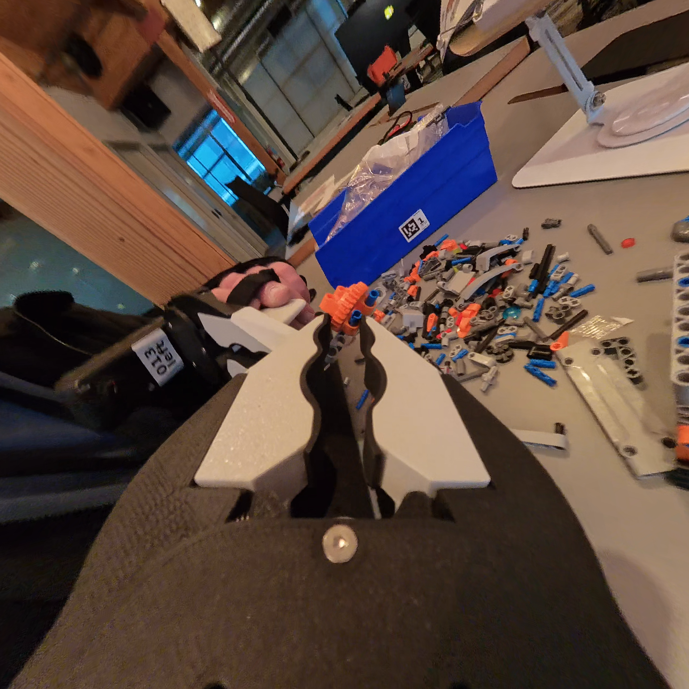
Q: what's the real distance the point at (437, 158) to the point at (676, 6)
A: Approx. 38.5 centimetres.
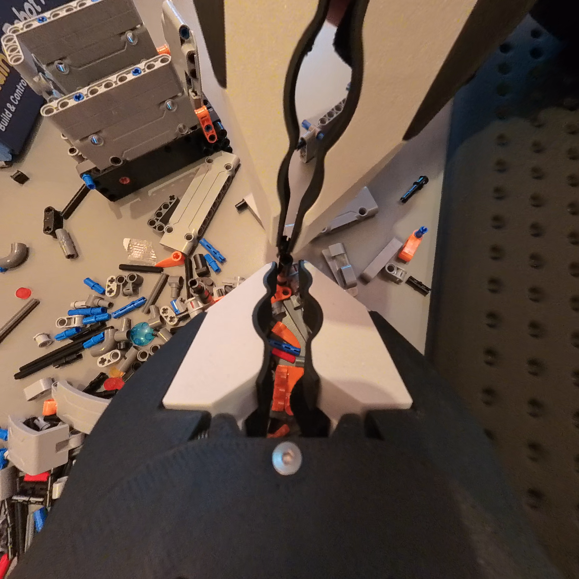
Q: what's the real distance the point at (391, 68) to the point at (424, 353)
A: Approx. 15.0 centimetres.
